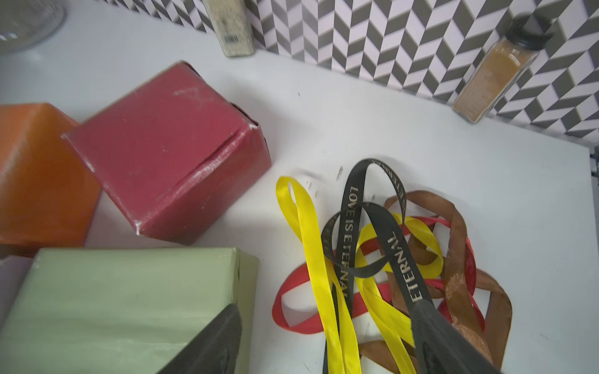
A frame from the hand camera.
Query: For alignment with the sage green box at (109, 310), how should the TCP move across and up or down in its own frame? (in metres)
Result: Left by 0.156 metres and down by 0.062 metres
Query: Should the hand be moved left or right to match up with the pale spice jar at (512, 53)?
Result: Right
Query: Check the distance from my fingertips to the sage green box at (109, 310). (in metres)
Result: 0.174 metres
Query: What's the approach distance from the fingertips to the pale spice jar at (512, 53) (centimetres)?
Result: 23.0 centimetres
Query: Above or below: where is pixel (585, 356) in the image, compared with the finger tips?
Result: Below
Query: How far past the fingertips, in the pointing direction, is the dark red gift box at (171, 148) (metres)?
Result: 0.140 metres
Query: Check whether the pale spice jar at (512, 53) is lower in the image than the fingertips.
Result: No
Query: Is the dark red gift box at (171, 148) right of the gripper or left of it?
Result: Left
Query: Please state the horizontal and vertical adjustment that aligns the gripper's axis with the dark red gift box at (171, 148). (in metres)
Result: Left by 0.138 metres and up by 0.031 metres
